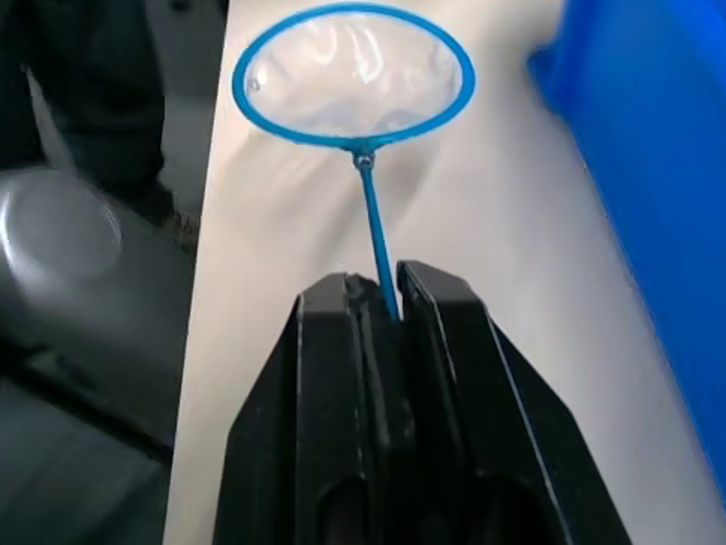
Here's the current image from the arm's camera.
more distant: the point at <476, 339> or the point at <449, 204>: point at <449, 204>
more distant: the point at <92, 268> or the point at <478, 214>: point at <92, 268>
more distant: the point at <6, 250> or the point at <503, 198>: point at <6, 250>
